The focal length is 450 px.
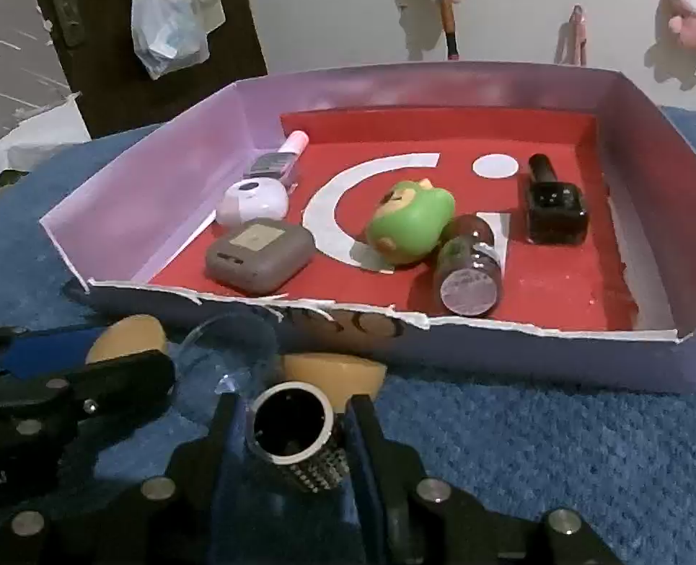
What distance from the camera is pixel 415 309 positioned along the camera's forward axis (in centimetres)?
19.8

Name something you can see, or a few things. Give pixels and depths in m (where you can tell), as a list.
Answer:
- clear cup [231,361]
- small metal-rimmed cylinder [296,433]: 0.126 m

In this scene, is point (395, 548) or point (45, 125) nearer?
point (395, 548)

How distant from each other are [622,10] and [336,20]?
896 millimetres

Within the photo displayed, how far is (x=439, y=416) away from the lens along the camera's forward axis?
15.5 centimetres

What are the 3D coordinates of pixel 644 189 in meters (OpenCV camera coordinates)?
(0.176, -0.055, 0.214)

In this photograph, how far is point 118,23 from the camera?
82.7 cm

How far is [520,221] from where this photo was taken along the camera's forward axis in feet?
0.777

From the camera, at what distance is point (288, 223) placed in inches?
9.24

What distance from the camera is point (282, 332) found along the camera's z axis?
0.165m

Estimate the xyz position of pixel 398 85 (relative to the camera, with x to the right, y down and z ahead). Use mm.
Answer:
(41, -147, 308)

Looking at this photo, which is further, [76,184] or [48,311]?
[76,184]

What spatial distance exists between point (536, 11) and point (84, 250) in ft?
4.289

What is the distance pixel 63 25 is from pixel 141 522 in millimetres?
1036

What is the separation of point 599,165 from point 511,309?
0.158 metres

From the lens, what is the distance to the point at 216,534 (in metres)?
0.069

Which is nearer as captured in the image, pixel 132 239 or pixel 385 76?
pixel 132 239

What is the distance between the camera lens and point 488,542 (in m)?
0.064
